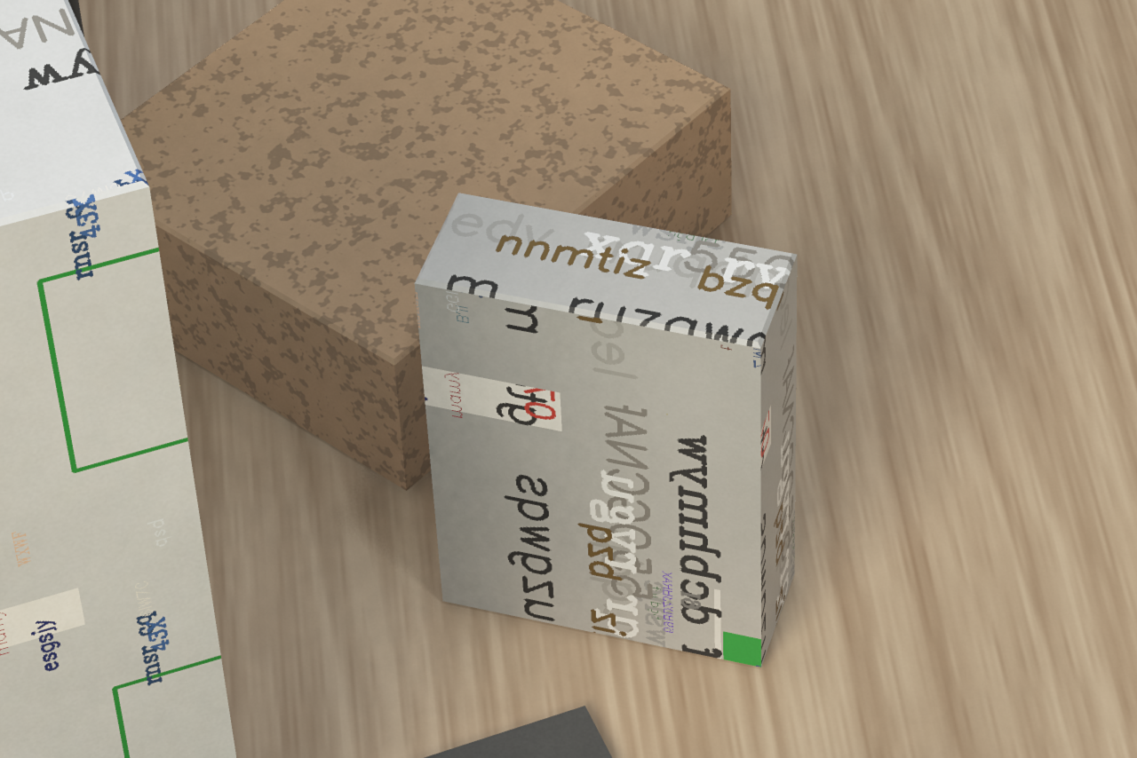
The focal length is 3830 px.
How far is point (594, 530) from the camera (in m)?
0.765
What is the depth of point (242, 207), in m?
0.826
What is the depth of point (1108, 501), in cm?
80.9
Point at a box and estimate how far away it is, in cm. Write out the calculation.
Position in the image: (369, 171)
Endpoints: (196, 362), (597, 21)
Size in the image = sqrt((597 - 196)^2 + (362 - 21)^2) = 526 px
Physical size ≈ 11.9 cm
Depth = focal length * physical size / size in the image = 3830 * 11.9 / 526 = 86.6 cm
